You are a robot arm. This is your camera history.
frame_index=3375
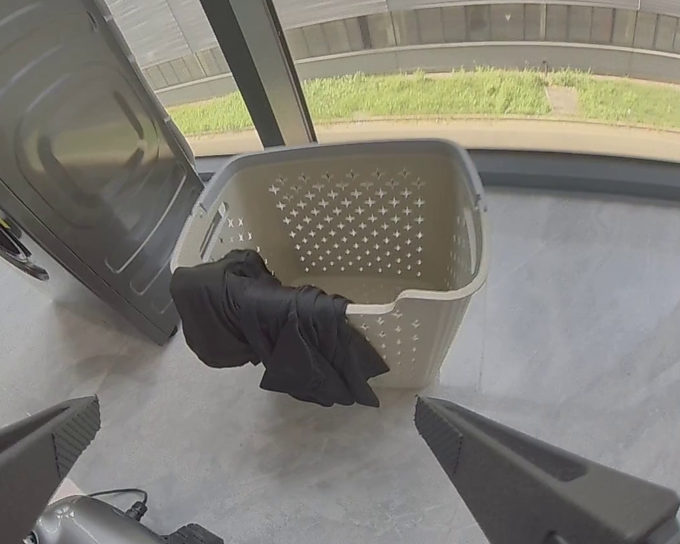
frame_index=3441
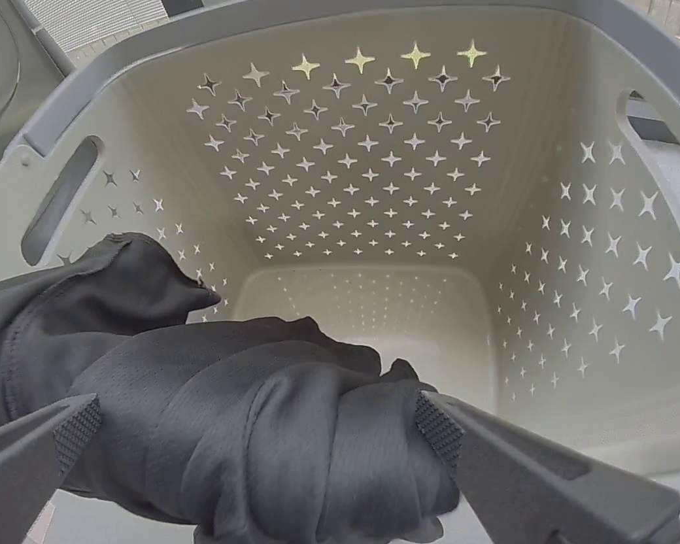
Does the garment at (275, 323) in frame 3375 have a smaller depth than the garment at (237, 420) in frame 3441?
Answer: No
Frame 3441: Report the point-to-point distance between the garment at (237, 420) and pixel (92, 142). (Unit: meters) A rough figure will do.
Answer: 0.24
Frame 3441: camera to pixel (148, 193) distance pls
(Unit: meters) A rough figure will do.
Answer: 0.27
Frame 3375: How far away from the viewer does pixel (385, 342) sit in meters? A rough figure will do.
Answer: 0.44
